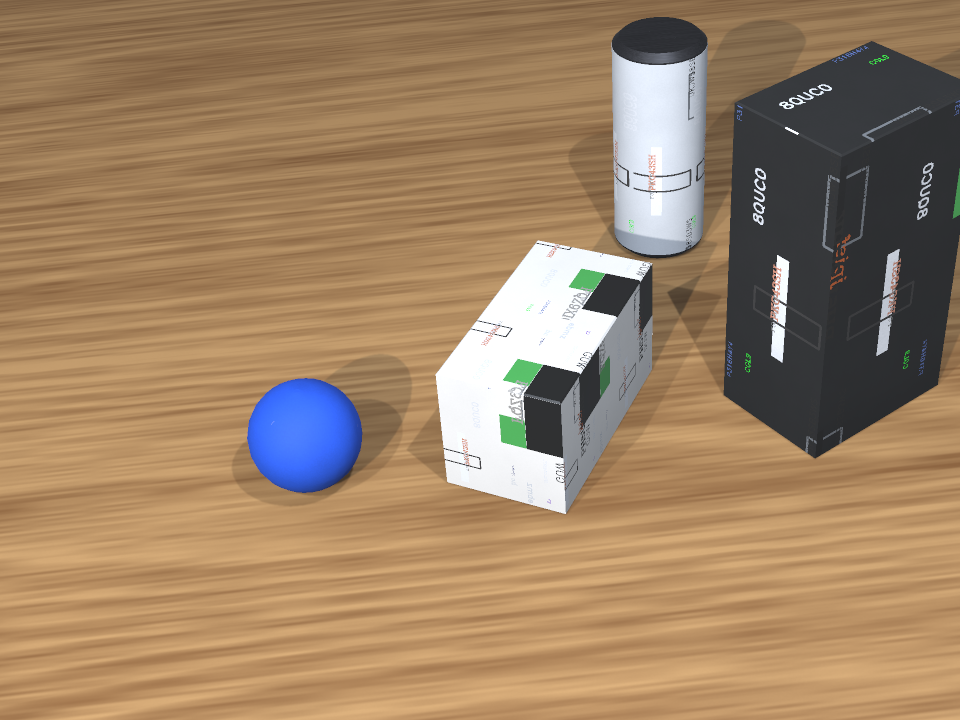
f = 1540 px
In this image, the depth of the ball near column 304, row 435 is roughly 74 cm.
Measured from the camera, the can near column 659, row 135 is 86 cm away.
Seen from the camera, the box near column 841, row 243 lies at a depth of 69 cm.
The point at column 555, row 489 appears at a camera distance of 74 cm.
